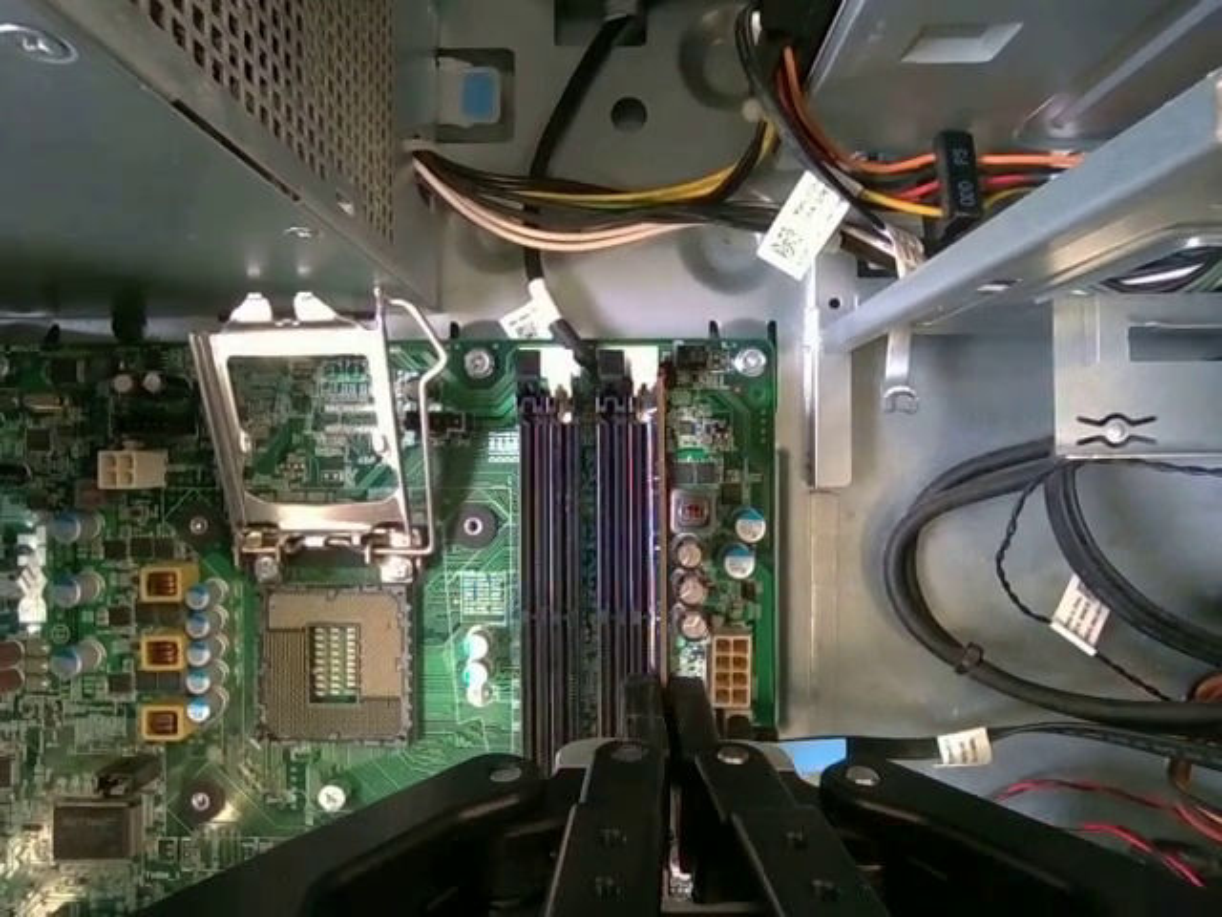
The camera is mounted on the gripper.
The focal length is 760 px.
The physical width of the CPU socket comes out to 4.0 cm.
